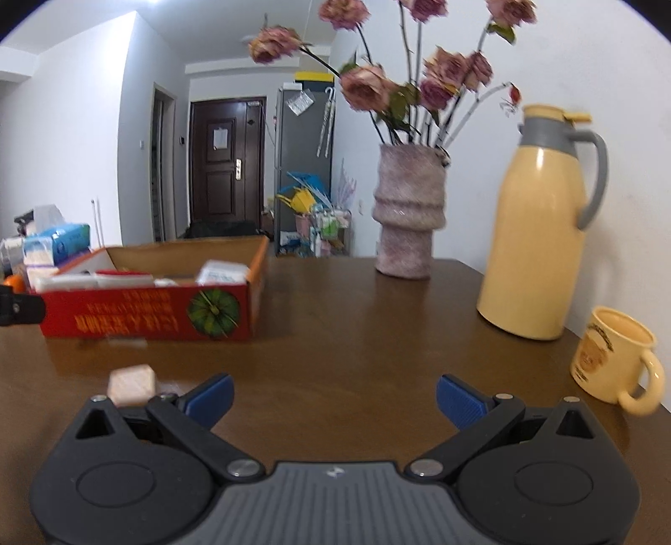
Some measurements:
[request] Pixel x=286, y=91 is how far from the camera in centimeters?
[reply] 250.0 cm
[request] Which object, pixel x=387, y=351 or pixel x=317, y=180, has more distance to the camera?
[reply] pixel x=317, y=180
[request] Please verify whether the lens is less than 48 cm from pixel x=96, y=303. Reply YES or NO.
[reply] YES
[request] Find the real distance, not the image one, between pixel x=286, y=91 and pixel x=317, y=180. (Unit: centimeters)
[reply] 104.2 cm
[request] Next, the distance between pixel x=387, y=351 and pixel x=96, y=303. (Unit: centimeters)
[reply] 34.5 cm
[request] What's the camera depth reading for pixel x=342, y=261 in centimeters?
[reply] 64.9 cm
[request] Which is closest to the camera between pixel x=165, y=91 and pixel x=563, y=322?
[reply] pixel x=563, y=322
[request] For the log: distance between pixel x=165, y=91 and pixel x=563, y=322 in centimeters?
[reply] 431.9 cm
